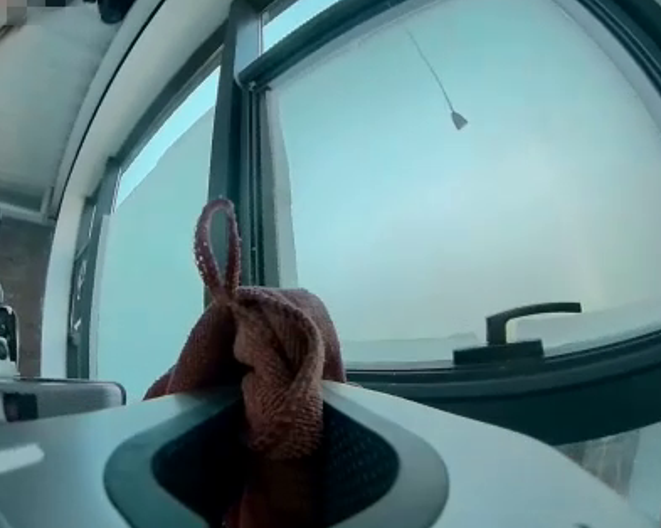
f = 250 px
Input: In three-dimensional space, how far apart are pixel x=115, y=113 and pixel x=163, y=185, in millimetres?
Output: 1031 millimeters
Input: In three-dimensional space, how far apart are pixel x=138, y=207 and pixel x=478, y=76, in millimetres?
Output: 1586 millimeters
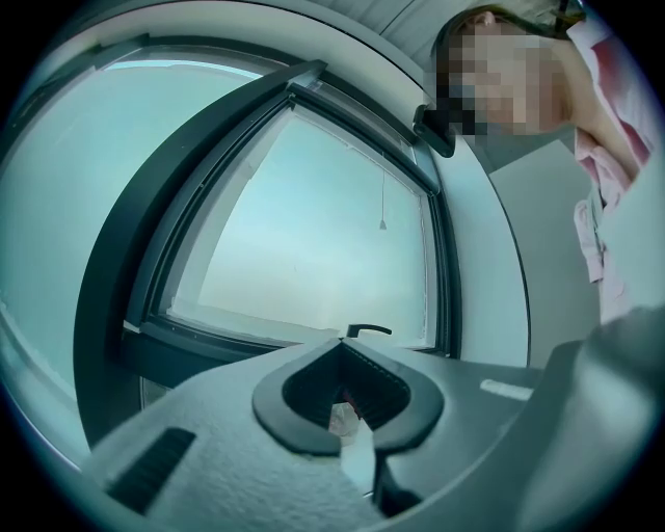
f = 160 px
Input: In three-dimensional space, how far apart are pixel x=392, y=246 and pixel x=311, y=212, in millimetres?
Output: 309 millimeters
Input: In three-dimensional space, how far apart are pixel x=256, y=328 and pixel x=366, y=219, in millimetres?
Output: 441 millimeters
